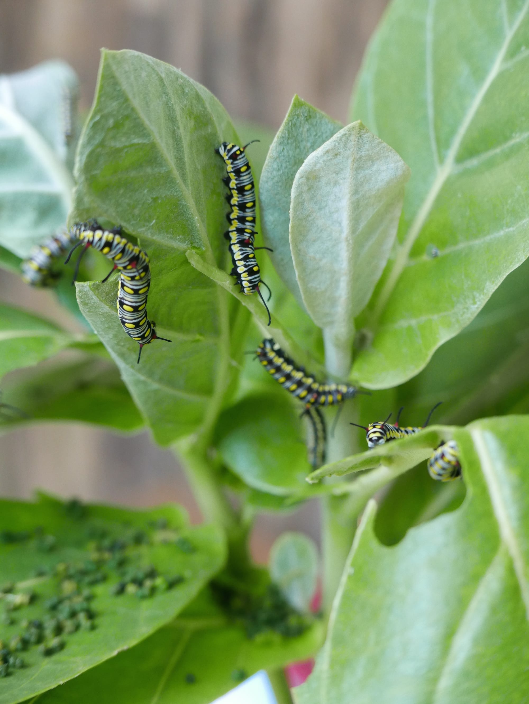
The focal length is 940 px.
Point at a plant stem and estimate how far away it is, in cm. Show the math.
Pixel: (336, 450)
Edge pixels: (327, 612), (338, 338)
Size in pixels = sqrt((338 - 327)**2 + (612 - 338)**2) = 274 px
True size ~ 8.1 cm
Depth = focal length * true size / size in pixels = 940 * 8.1 / 274 = 27.8 cm
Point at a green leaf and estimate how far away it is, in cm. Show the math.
Pixel: (168, 220)
Edge pixels: (137, 53), (185, 433)
Size in pixels = sqrt((185 - 137)**2 + (433 - 53)**2) = 383 px
True size ~ 8.7 cm
Depth = focal length * true size / size in pixels = 940 * 8.7 / 383 = 21.4 cm
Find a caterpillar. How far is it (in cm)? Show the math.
Pixel: (241, 220)
Edge pixels: (233, 144), (268, 323)
Size in pixels = sqrt((268 - 233)**2 + (323 - 144)**2) = 182 px
True size ~ 4.4 cm
Depth = focal length * true size / size in pixels = 940 * 4.4 / 182 = 22.7 cm
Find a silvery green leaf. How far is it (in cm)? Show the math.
Pixel: (345, 224)
Edge pixels: (330, 334), (360, 122)
Size in pixels = sqrt((360 - 330)**2 + (334 - 122)**2) = 214 px
True size ~ 5.0 cm
Depth = focal length * true size / size in pixels = 940 * 5.0 / 214 = 22.0 cm
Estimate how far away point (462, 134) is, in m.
0.251
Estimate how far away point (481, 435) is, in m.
0.198
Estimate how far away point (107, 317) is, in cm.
21.6
